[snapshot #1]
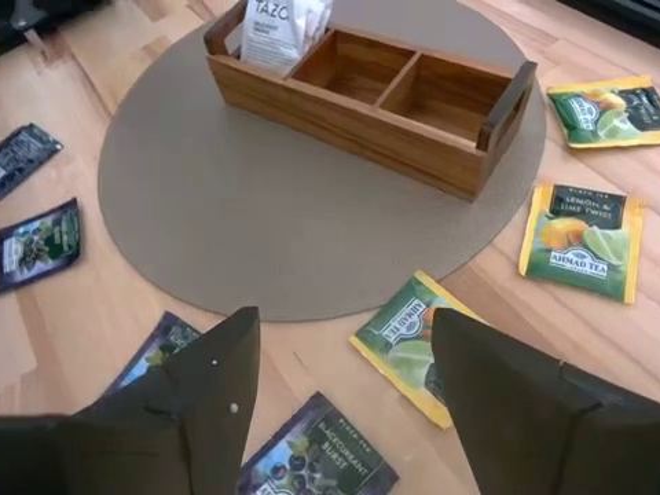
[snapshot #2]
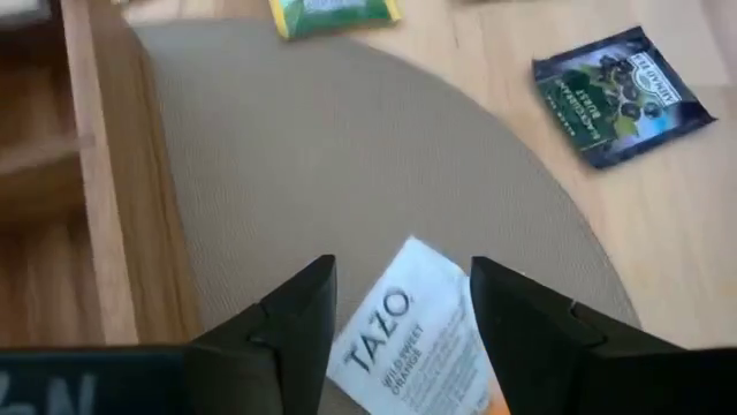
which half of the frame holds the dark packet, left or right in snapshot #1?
Left

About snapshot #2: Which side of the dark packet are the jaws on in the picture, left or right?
Left

